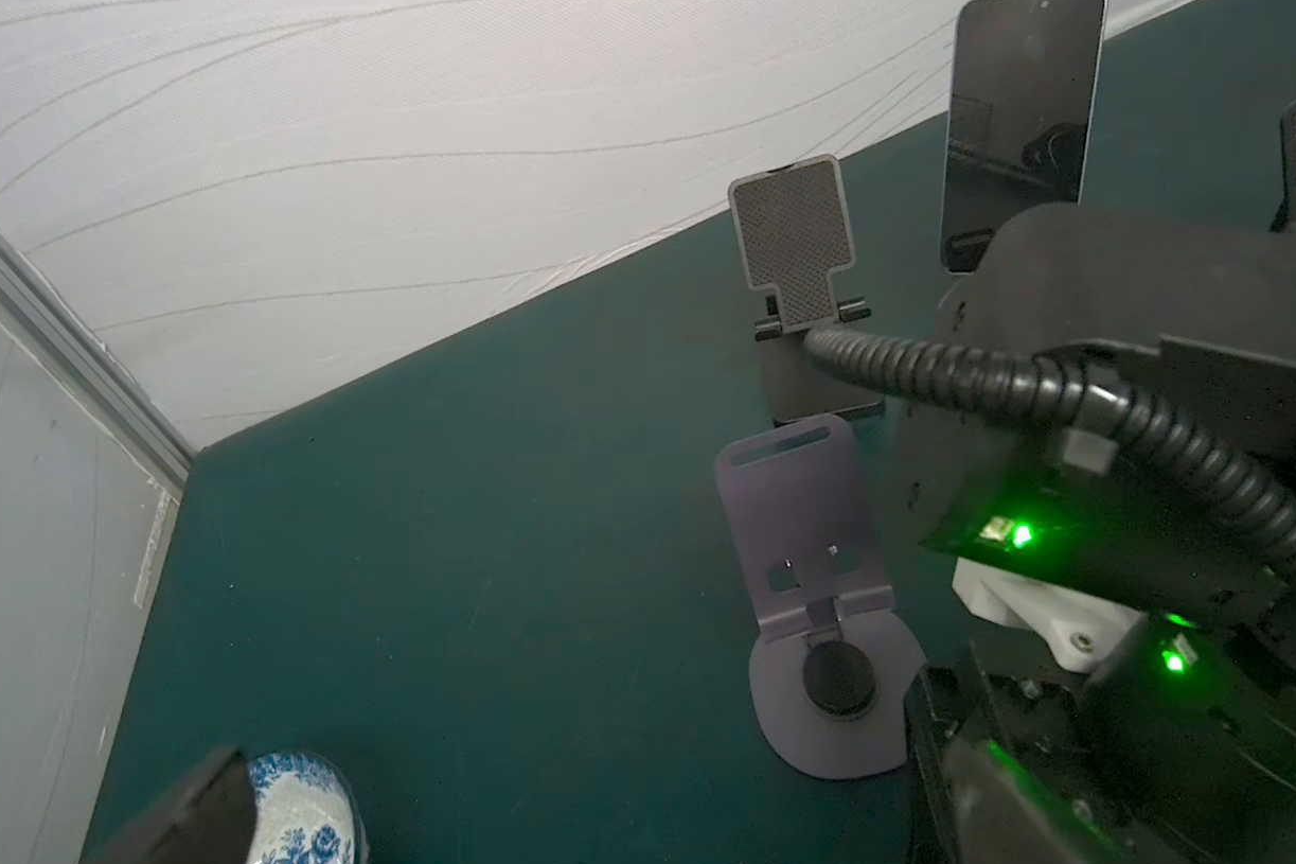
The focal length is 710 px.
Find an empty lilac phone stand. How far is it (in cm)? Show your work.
Location: (801, 524)
Edge pixels: (780, 425), (861, 778)
Span in the image = sqrt((861 - 780)**2 + (778 - 425)**2) = 362 px
Actual span ~ 15.3 cm
Distance = focal length * actual span / span in the image = 710 * 15.3 / 362 = 30.0 cm
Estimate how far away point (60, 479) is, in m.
0.566
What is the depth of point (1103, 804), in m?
0.175
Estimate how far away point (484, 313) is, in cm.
70.3
